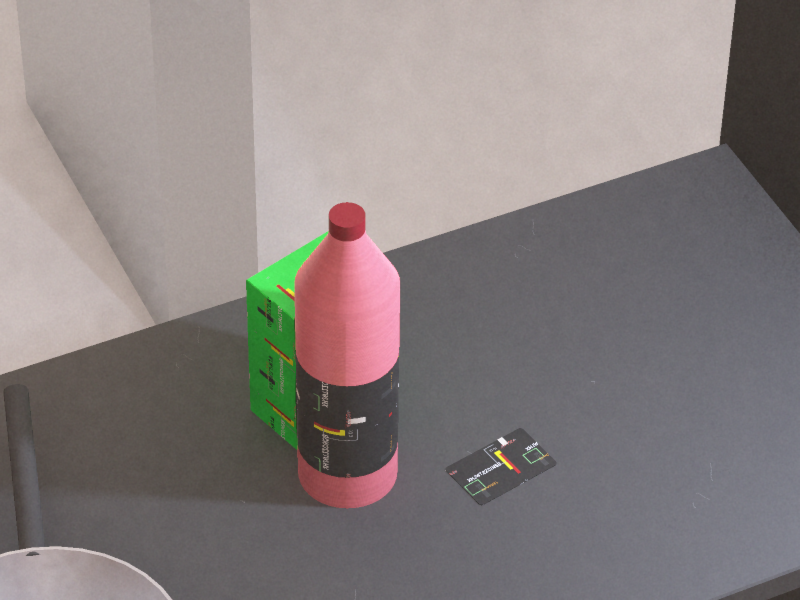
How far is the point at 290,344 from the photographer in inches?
102.72

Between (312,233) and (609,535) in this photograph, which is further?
(312,233)

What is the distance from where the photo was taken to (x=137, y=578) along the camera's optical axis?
8.330ft

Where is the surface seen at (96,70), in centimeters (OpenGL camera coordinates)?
(-40.1, 30.4, -400.7)

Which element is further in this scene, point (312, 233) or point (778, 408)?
point (312, 233)

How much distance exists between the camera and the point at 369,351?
251.8cm

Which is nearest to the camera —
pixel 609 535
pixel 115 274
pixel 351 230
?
pixel 351 230

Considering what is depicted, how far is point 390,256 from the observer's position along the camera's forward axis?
2876 mm

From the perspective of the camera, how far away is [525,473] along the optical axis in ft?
8.79

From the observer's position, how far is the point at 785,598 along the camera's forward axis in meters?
3.20

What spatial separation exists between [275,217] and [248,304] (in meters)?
1.66

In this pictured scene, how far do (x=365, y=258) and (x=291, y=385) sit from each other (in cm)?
21.1

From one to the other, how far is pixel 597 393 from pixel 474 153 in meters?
1.66

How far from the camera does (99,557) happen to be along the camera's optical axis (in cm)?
255.1

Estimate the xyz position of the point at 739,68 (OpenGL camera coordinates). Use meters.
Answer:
(0.327, 0.223, -2.918)

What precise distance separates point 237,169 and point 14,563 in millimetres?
1424

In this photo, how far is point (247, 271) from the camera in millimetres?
4053

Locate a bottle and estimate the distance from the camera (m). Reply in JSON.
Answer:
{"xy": [347, 365], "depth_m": 2.524}
